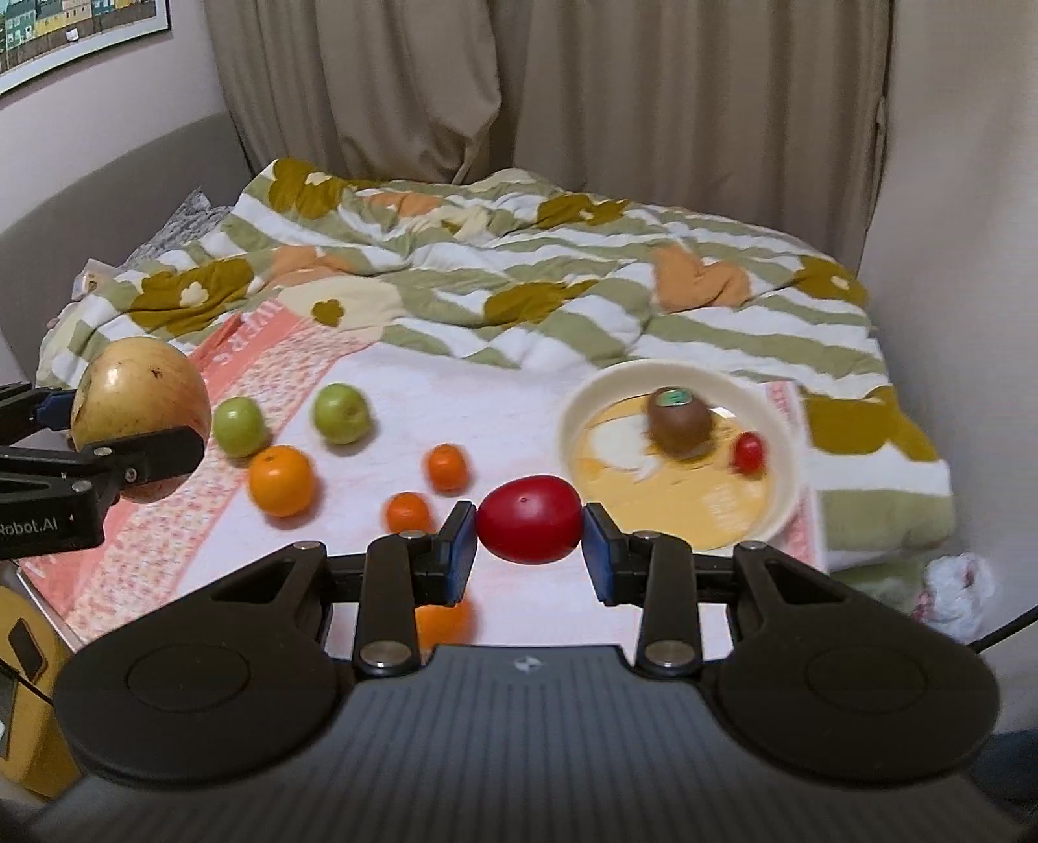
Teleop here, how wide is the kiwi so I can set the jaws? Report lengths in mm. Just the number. 54
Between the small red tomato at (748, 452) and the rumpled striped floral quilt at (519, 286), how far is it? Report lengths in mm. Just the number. 647
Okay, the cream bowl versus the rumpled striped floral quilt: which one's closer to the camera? cream bowl
